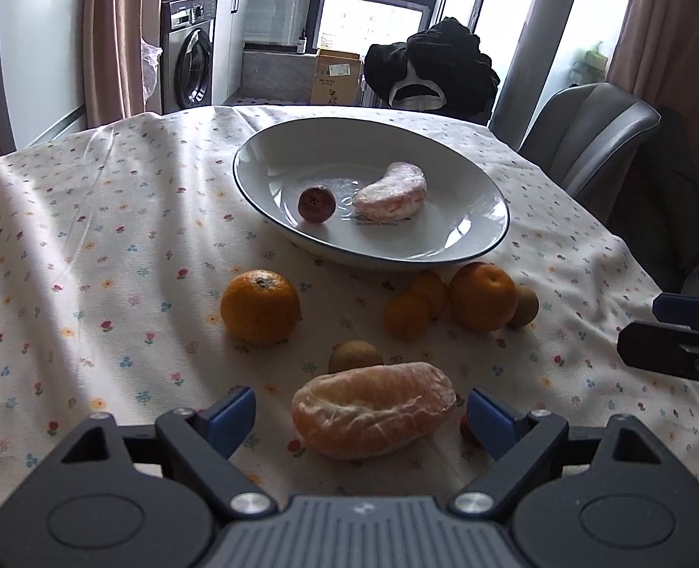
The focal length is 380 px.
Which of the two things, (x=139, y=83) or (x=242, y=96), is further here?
(x=242, y=96)

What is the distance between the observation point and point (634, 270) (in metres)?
0.328

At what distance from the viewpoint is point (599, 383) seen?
0.212 meters

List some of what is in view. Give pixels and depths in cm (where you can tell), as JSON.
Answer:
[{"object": "large peeled citrus chunk", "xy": [373, 409], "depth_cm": 15.3}, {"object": "bigger orange", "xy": [481, 296], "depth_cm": 20.6}, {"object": "floral tablecloth", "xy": [86, 267], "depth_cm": 20.9}, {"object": "small red round fruit", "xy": [317, 204], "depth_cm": 25.5}, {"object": "brown kiwi-like fruit", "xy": [524, 306], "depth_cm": 22.7}, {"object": "white bowl", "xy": [470, 247]}]

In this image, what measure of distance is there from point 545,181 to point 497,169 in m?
0.080

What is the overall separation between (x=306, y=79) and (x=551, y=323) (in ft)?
8.754

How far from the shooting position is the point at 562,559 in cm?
3.9

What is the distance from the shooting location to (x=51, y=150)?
1.035 ft

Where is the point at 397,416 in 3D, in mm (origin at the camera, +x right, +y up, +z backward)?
(20, -56, -153)

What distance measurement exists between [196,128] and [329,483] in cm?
36.4

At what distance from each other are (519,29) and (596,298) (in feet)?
4.134

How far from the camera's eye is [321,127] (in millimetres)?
328

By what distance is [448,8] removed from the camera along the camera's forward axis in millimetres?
1950

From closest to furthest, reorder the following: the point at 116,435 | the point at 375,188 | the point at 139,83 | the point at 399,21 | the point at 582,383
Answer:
the point at 116,435
the point at 582,383
the point at 375,188
the point at 139,83
the point at 399,21

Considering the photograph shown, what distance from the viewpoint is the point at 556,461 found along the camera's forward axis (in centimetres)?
7.7

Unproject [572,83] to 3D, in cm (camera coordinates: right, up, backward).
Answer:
(79.3, 73.5, -105.5)

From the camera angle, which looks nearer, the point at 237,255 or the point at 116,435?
the point at 116,435

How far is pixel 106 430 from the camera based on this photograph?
0.075 m
